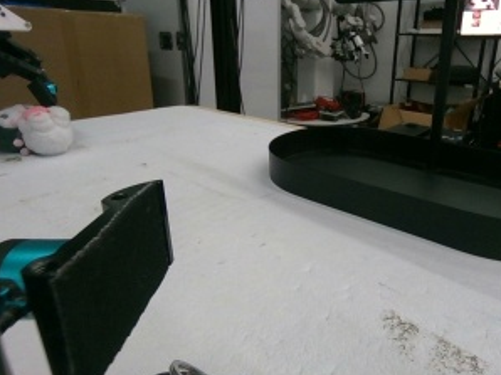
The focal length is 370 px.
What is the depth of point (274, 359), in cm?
16.4
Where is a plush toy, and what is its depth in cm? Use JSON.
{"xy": [27, 130], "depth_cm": 41.2}
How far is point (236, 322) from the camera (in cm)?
18.6
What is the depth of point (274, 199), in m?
0.326
